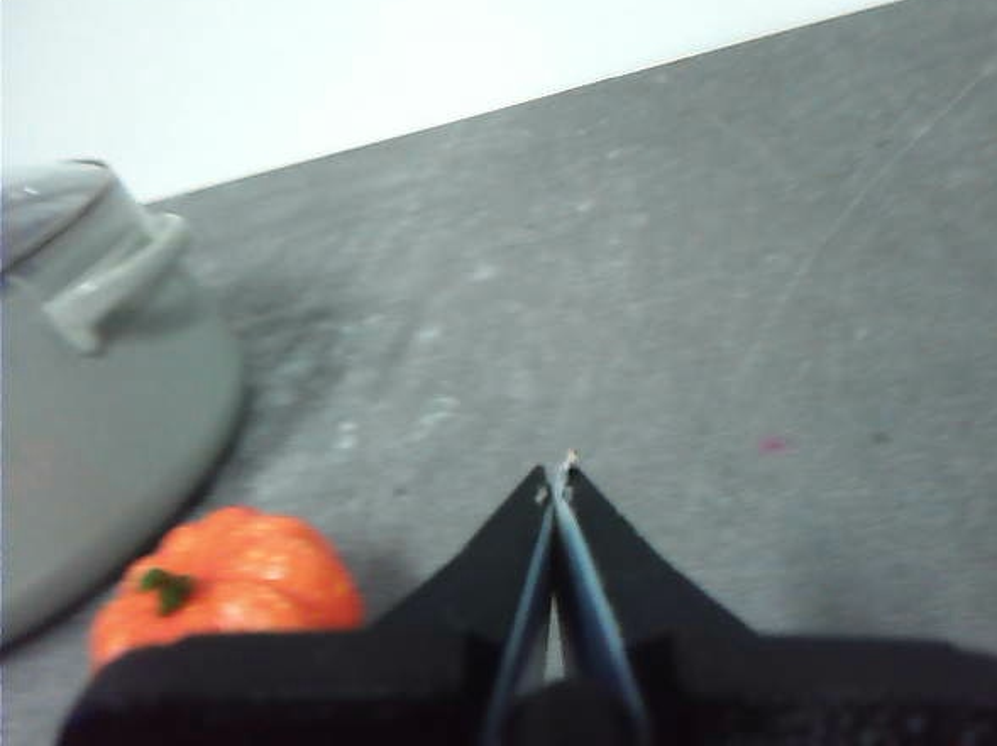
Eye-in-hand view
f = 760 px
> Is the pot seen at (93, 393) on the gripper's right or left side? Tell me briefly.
Going by the photo, left.
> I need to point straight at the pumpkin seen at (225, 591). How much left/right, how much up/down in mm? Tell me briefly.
About 101 millimeters to the left and 86 millimeters down.
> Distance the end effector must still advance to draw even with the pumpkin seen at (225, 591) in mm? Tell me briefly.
Looks like 77 millimeters.
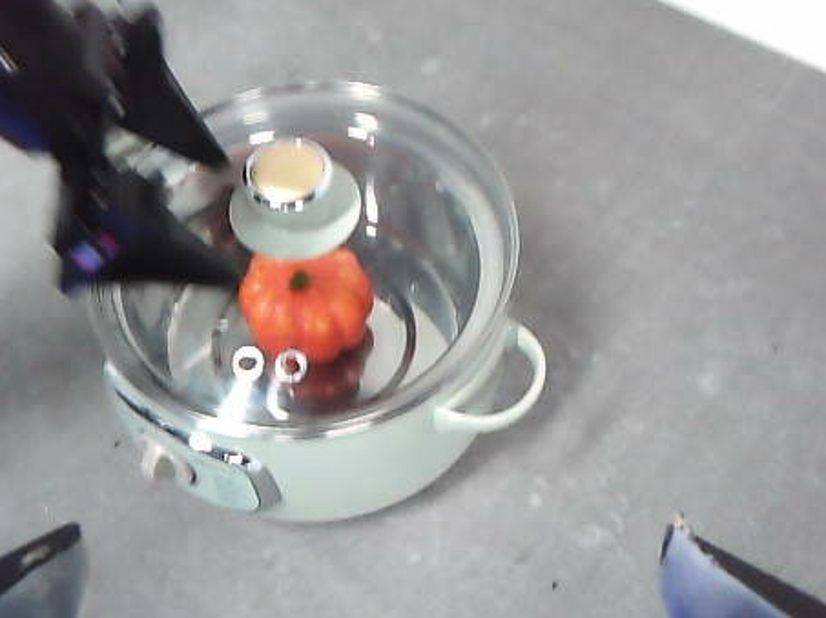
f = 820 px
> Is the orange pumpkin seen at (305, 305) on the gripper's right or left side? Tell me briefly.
Going by the photo, left.
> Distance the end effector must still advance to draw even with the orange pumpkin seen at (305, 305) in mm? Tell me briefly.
Looks like 346 millimeters.
